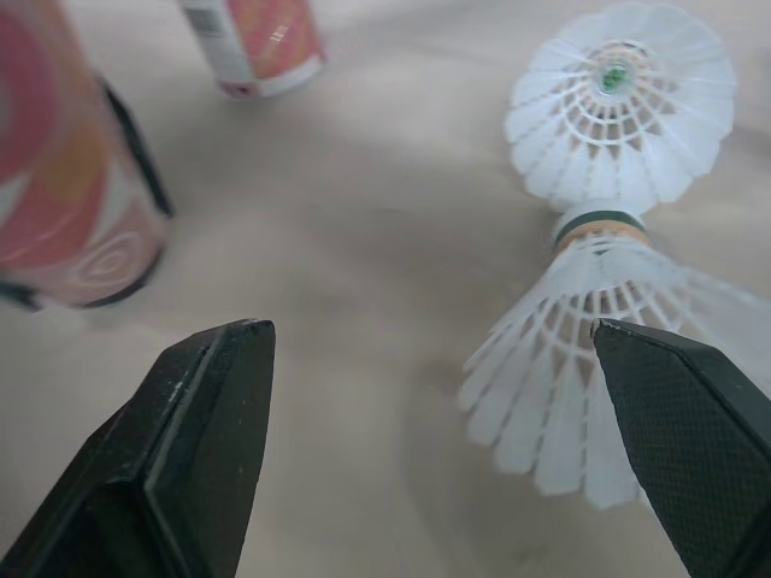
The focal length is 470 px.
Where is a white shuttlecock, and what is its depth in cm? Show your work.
Location: (622, 114)
Edge pixels: (512, 103), (732, 113)
Apparent span = sqrt((732 - 512)**2 + (113 - 103)**2) = 220 px
True span ~ 7.0 cm
Depth = focal length * true span / apparent span = 470 * 7.0 / 220 = 15.0 cm
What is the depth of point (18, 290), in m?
0.156
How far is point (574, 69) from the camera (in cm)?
16.1
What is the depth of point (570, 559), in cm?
8.9
